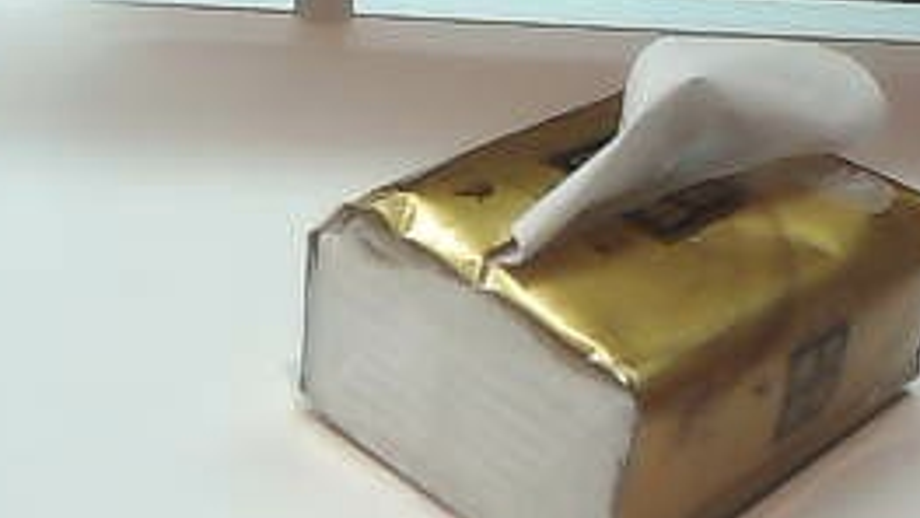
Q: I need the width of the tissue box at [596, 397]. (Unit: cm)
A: 13.5
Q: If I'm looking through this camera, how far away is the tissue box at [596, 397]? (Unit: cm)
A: 32.3
